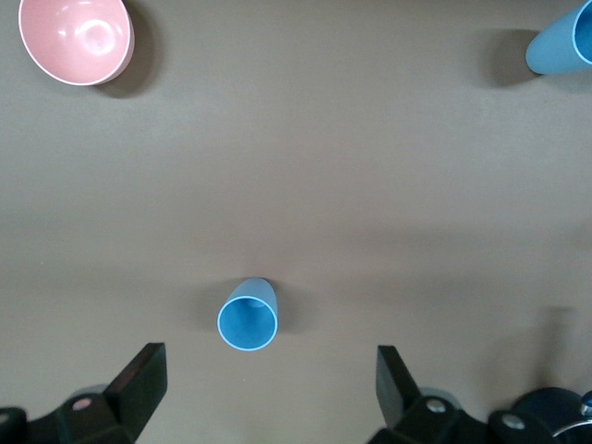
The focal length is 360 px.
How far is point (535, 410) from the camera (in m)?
0.568
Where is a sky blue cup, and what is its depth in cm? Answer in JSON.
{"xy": [248, 315], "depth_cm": 54.6}
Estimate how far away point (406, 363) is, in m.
0.595
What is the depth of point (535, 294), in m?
0.570
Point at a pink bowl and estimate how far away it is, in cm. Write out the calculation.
Location: (77, 39)
Edge pixels: (23, 43), (133, 43)
Size in the image = 133 - 23 = 110 px
Physical size ≈ 13.5 cm
Distance = focal length * physical size / size in the image = 360 * 13.5 / 110 = 44.2 cm
